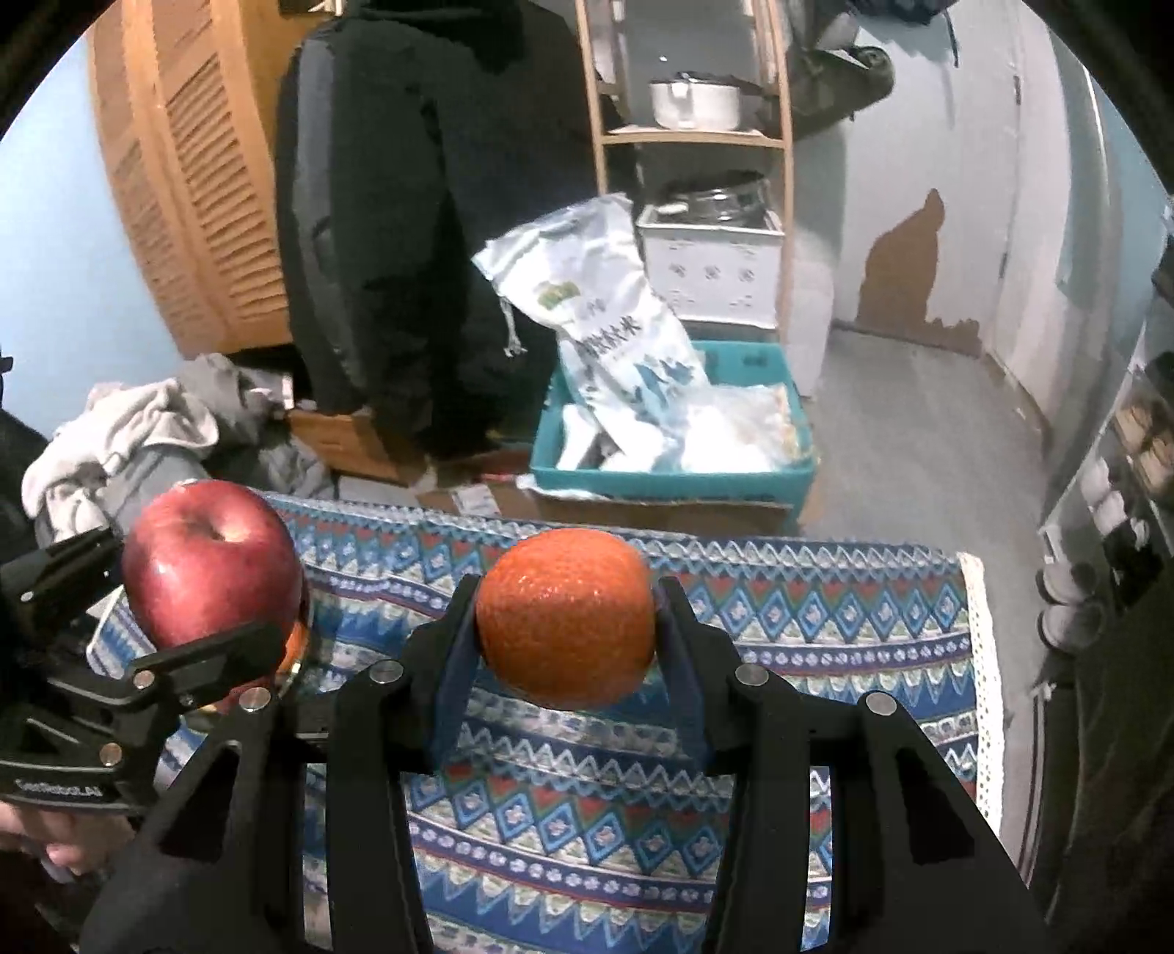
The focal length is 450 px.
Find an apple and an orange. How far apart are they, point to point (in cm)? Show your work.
Apple: at (210, 558), depth ~ 10.1 cm
Orange: at (564, 610), depth ~ 9.2 cm
Difference across the image ~ 10.5 cm
Depth difference = 10.1 - 9.2 = 0.9 cm
Straight-line distance = sqrt(difference across the image**2 + depth difference**2) = sqrt(10.5**2 + 0.9**2) = 10.5 cm
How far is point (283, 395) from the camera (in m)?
0.993
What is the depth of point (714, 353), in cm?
66.6
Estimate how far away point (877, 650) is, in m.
0.309
